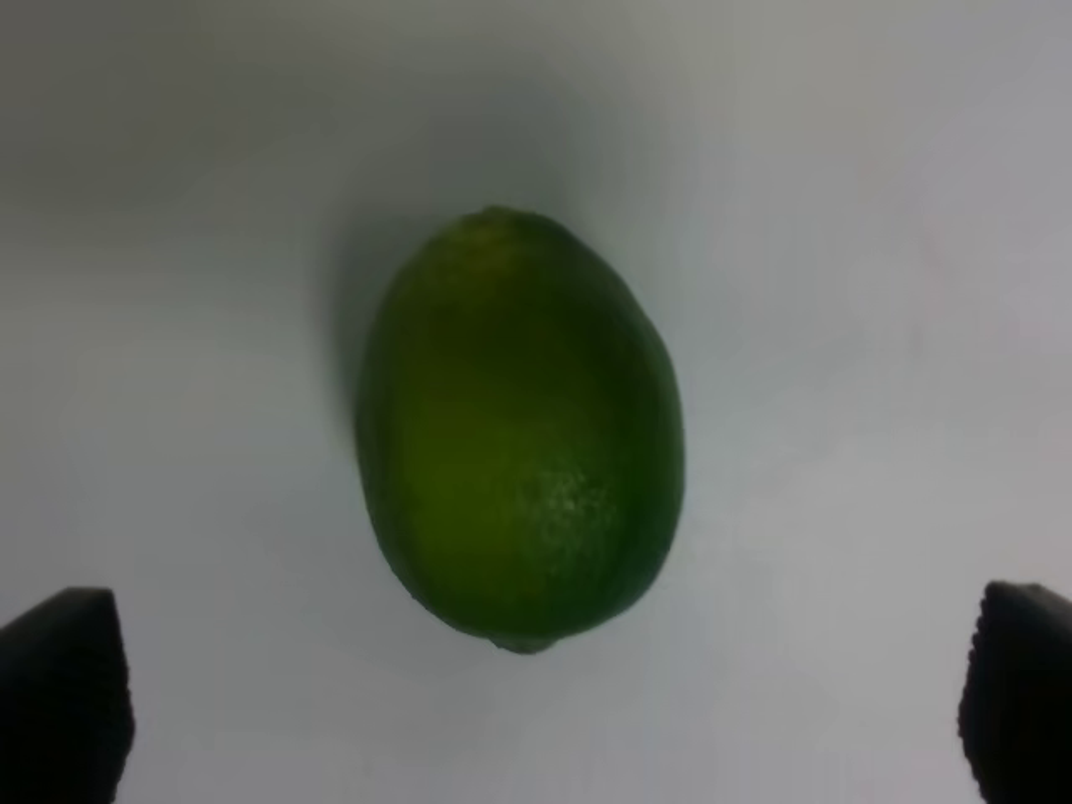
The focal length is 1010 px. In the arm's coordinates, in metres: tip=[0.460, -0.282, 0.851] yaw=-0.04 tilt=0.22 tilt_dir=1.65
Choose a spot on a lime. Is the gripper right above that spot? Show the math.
Lime: pixel (521, 427)
Going straight down, the gripper lands at: (567, 543)
Error right in the picture ≈ -0.007 m
Error up in the picture ≈ 0.019 m
Picture right, in the arm's axes = (cos(yaw), sin(yaw)) = (cos(-0.04), sin(-0.04)) = (0.999, -0.040)
Picture up, in the arm's axes = (-sin(yaw), cos(yaw)) = (0.040, 0.999)
Move = error right × picture right + error up × picture up = -0.007 × (0.999, -0.040) + 0.019 × (0.040, 0.999) = (-0.006, 0.019) m
Target = tip + move = (0.460, -0.282) + (-0.006, 0.019) = (0.454, -0.263) m
Length of the move = √((-0.006)² + 0.019²) = 0.01992 m
Lined up (within 0.02 m)? 0.01992 < 0.02, so yes
